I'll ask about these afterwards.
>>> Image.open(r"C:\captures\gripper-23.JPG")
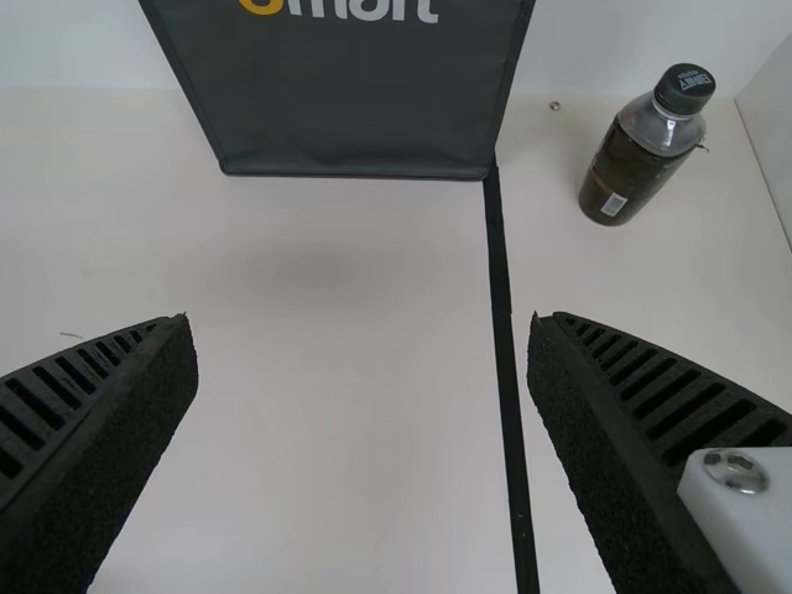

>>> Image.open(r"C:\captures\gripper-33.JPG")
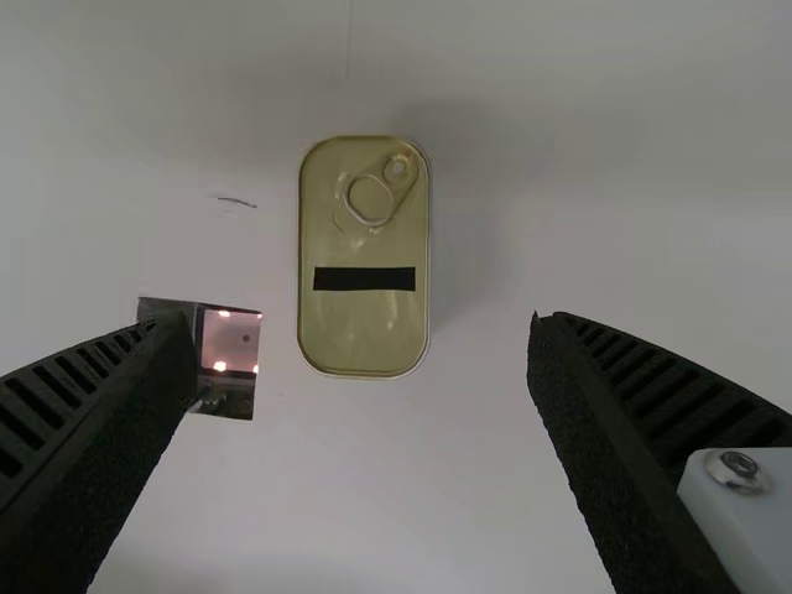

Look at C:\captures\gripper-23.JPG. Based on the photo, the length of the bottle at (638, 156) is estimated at 167mm.
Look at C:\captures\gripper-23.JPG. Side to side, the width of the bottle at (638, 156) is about 72mm.
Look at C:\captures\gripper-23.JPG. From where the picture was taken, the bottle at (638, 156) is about 417mm away.
